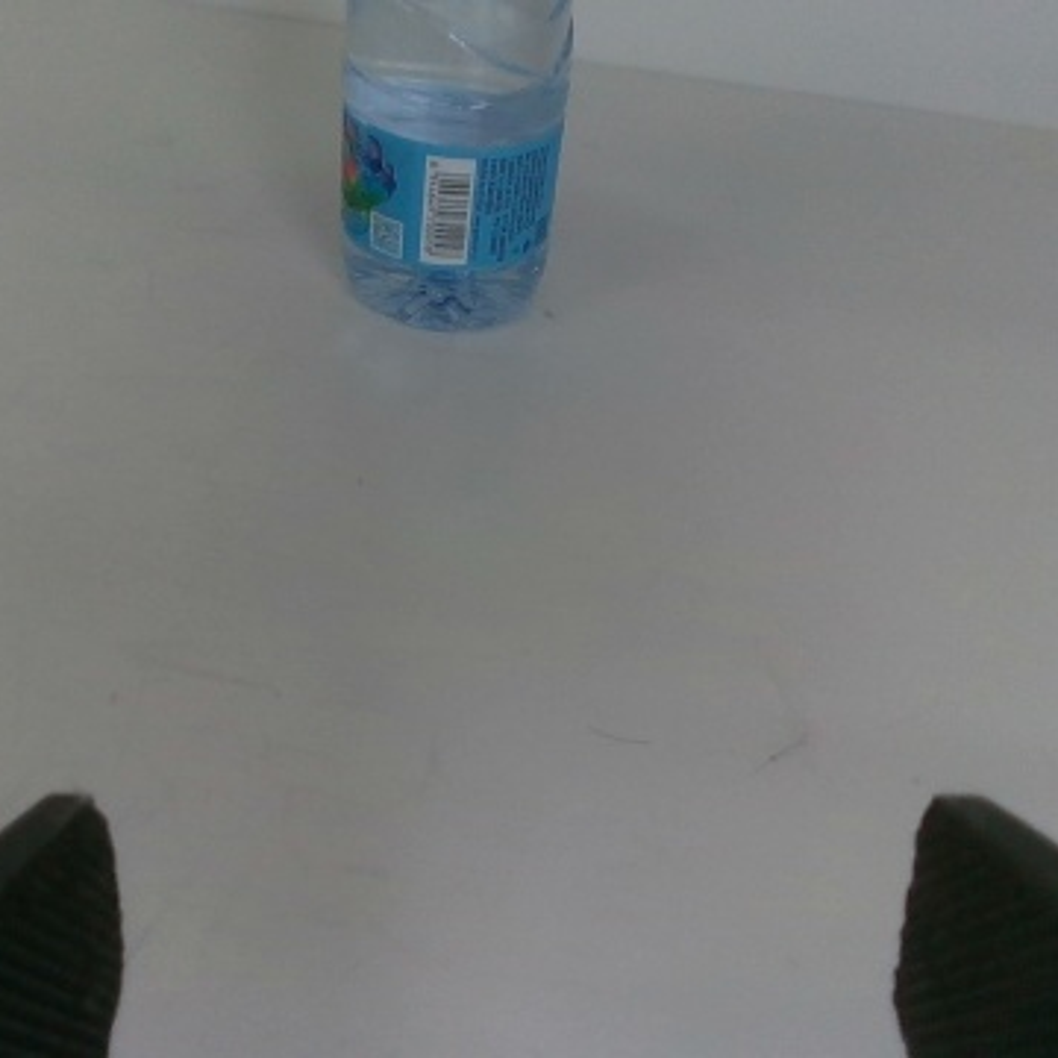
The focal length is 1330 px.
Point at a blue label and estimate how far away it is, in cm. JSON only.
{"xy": [445, 204], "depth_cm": 37.1}
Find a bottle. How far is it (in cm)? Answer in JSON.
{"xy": [454, 60], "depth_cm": 35.9}
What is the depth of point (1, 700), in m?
0.282
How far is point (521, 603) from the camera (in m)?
0.318
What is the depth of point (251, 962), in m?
0.242
